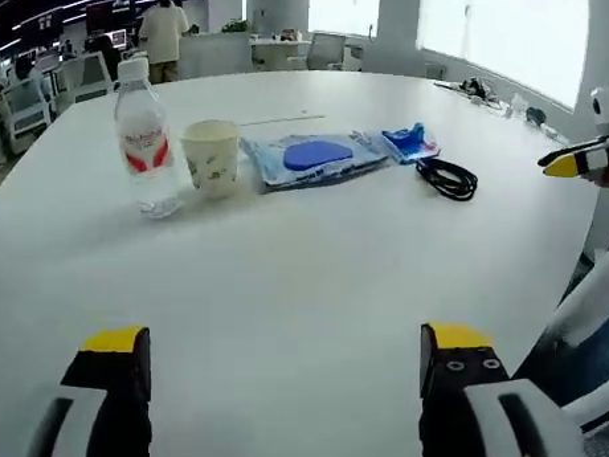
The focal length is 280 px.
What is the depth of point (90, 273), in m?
0.225
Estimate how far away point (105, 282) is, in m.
0.220
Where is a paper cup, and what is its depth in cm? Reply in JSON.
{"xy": [209, 158], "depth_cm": 29.5}
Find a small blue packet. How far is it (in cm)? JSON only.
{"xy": [411, 142], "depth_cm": 48.0}
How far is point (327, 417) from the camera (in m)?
0.145
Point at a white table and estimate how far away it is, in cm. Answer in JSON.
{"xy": [250, 290], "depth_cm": 23.0}
